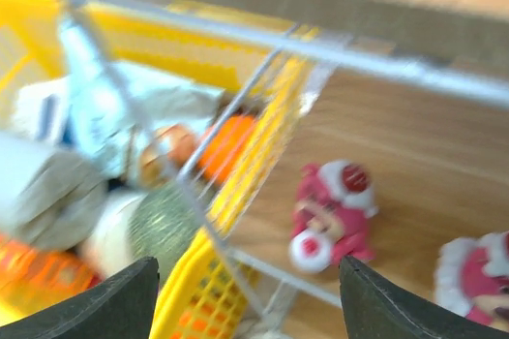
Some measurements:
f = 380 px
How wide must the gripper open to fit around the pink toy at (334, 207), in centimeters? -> Approximately 3.6 cm
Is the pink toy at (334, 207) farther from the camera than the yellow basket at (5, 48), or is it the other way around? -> The yellow basket
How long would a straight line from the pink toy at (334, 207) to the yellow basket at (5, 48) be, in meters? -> Approximately 0.536 m
